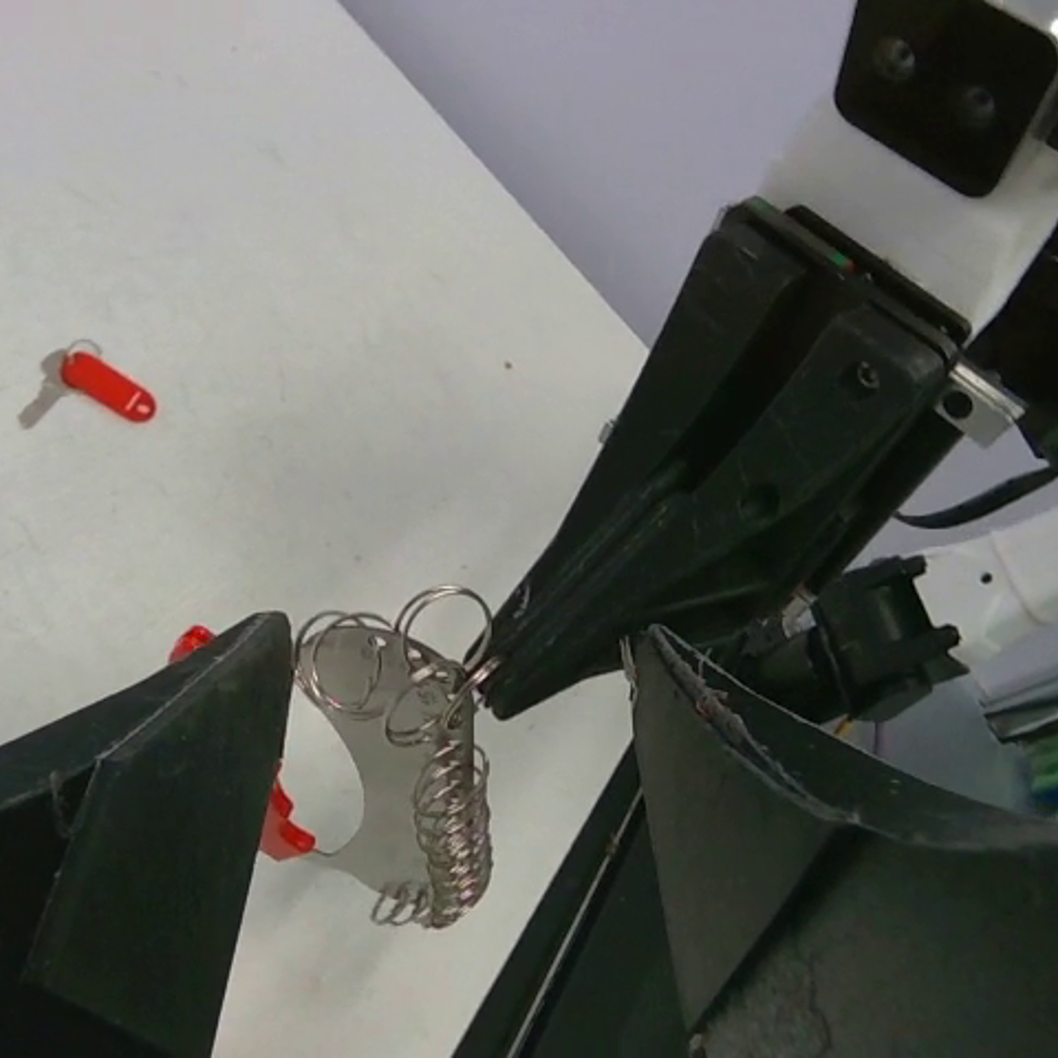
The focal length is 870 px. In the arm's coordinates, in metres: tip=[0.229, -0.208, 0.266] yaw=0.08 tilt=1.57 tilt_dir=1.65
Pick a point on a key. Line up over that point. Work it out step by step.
Key: at (95, 389)
Going straight down, the gripper lands at: (87, 943)
Offset right in the image ≈ -0.073 m
Offset up in the image ≈ 0.241 m
Image right, in the arm's axes = (cos(yaw), sin(yaw)) = (cos(0.08), sin(0.08)) = (0.997, 0.080)
Image up, in the arm's axes = (-sin(yaw), cos(yaw)) = (-0.080, 0.997)
Move = offset right * image right + offset up * image up = -0.073 * (0.997, 0.080) + 0.241 * (-0.080, 0.997) = (-0.092, 0.234) m
Goal = tip + move = (0.229, -0.208) + (-0.092, 0.234) = (0.137, 0.026) m
Distance to move = sqrt((-0.092)^2 + 0.234^2) = 0.251 m
Lined up before the move (within 0.02 m)? 0.251 >= 0.02, so no
